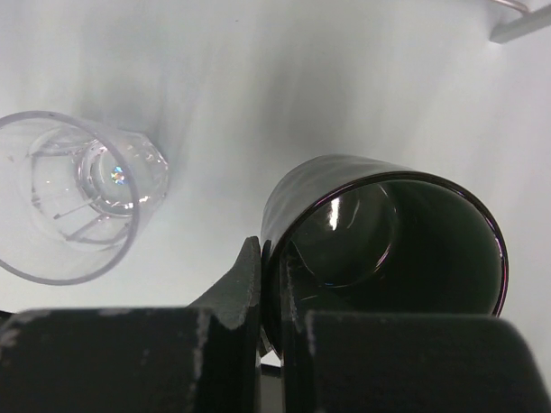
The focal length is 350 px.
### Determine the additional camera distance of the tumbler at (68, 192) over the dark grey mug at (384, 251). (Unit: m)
0.034 m more distance.

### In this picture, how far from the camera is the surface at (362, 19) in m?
That's 0.228 m.

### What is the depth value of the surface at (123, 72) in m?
Approximately 0.234 m.

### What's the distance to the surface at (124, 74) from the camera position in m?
That's 0.234 m.

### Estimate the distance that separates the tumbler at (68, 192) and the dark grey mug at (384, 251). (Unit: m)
That's roughly 0.207 m.

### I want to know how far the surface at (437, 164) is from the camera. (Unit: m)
The camera is 0.251 m from the surface at (437, 164).

